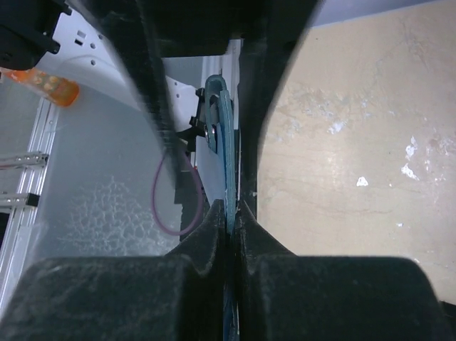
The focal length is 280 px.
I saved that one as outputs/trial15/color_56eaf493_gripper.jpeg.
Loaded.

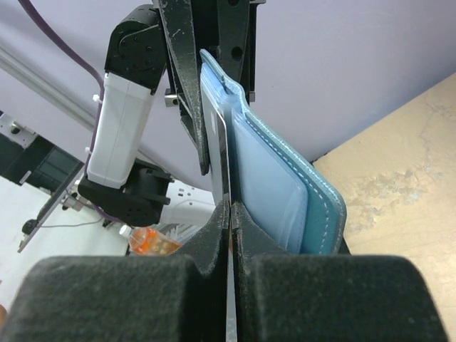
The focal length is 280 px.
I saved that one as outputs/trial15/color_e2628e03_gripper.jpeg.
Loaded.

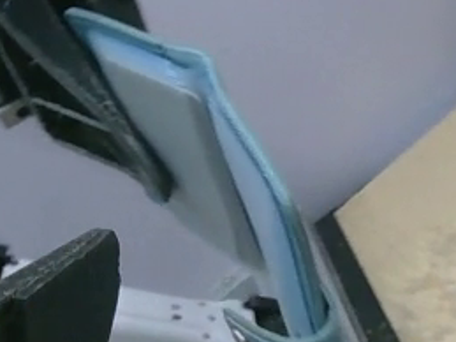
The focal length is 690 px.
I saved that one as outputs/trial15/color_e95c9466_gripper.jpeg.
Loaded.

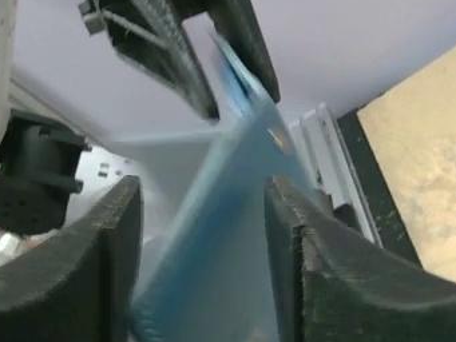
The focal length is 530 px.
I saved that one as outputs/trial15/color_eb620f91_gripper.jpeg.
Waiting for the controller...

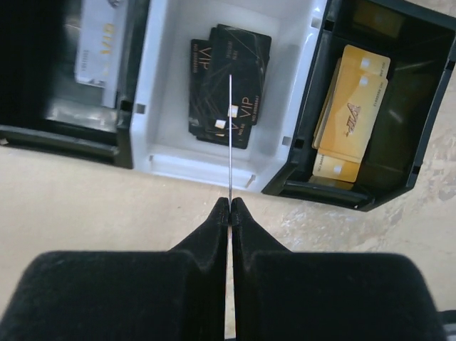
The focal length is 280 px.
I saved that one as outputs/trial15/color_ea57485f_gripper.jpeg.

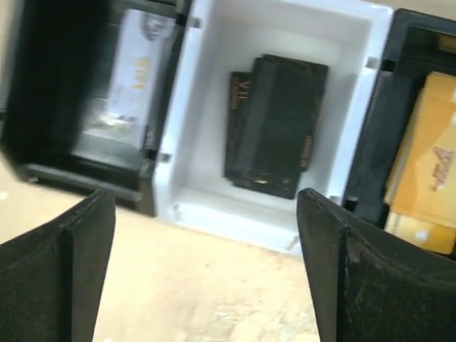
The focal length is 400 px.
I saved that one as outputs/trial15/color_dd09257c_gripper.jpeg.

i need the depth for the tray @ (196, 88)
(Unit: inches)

About 10.9 inches from the camera.

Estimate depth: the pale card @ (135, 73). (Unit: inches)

Approximately 12.8 inches.

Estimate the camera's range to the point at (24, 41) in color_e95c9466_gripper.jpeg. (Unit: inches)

I'd say 10.7 inches.

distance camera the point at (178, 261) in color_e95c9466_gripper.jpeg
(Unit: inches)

It's roughly 34.7 inches from the lens.

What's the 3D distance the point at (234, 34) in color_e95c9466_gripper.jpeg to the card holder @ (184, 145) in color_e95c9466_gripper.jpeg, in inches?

Approximately 19.9 inches.

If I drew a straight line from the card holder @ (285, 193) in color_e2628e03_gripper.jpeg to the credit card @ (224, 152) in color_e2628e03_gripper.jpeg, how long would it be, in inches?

1.8 inches

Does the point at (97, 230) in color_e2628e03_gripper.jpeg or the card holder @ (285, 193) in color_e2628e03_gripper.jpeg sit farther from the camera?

The point at (97, 230) in color_e2628e03_gripper.jpeg is more distant.

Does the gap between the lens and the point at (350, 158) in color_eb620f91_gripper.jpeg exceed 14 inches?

Yes.

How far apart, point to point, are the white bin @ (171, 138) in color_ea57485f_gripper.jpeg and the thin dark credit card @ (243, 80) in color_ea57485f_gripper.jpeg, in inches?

Straight line: 3.5 inches.

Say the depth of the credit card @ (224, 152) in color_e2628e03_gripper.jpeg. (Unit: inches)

The camera is 5.4 inches from the credit card @ (224, 152) in color_e2628e03_gripper.jpeg.

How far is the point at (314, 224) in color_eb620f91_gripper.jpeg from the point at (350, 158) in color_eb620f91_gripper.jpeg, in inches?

Just about 24.7 inches.

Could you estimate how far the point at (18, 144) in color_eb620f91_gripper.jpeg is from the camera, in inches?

Looks like 17.3 inches.

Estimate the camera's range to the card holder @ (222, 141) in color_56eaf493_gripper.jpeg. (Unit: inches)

It's 5.1 inches away.

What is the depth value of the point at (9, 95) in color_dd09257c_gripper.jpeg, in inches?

Depth: 10.5 inches.

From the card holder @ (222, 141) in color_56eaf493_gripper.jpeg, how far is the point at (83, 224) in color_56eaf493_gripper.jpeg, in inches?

Approximately 23.4 inches.

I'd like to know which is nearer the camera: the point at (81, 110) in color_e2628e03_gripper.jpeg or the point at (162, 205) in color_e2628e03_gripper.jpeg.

The point at (162, 205) in color_e2628e03_gripper.jpeg is nearer.

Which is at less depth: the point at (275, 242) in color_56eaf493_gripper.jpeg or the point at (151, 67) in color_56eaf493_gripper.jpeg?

The point at (275, 242) in color_56eaf493_gripper.jpeg is closest.

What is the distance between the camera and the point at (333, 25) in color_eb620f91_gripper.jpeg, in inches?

27.4 inches, roughly.

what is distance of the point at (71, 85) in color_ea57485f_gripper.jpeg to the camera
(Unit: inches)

Maybe 10.0 inches.

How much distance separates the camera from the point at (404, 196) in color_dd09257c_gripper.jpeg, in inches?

It's about 12.5 inches away.

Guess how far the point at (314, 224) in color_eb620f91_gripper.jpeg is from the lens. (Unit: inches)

The depth is 4.1 inches.

